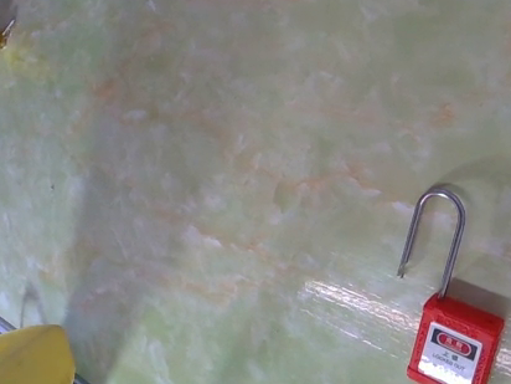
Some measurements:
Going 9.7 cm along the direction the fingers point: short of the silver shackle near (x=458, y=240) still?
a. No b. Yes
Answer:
b
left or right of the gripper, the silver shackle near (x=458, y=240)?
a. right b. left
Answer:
a
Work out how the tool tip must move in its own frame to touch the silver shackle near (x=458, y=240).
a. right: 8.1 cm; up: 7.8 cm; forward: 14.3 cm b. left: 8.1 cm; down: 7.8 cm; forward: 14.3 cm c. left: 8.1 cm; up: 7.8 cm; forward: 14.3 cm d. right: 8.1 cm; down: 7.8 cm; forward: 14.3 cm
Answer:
d
